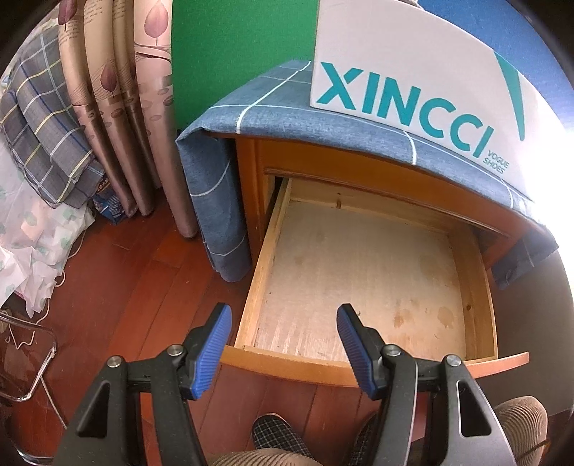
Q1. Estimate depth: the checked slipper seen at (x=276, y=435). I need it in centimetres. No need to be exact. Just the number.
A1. 33

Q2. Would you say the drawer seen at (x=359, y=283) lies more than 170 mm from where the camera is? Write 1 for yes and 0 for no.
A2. 1

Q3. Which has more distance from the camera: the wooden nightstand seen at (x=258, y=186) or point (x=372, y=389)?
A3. wooden nightstand seen at (x=258, y=186)

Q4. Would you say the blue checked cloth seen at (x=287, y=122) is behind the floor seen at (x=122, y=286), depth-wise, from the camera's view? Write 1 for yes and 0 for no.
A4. 0

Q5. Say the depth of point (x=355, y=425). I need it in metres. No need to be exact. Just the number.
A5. 0.37

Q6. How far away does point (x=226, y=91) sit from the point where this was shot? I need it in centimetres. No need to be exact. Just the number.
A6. 51

